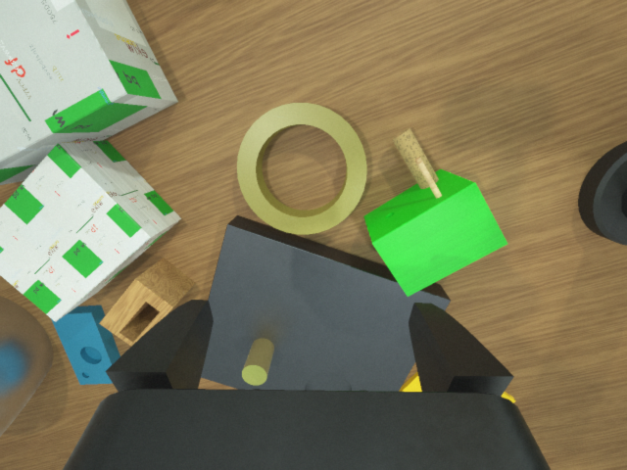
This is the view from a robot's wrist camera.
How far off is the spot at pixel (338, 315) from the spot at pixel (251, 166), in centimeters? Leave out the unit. 15.6
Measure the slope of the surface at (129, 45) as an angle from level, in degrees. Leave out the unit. 90
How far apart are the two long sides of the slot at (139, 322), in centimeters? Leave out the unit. 1.5
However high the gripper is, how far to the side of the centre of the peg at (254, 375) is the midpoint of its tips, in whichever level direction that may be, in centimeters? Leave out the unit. 13.7
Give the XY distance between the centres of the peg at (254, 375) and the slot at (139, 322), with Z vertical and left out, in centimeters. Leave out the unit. 11.6
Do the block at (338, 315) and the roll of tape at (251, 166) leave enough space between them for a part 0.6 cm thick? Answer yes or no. yes
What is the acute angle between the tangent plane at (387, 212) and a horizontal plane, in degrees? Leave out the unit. 89
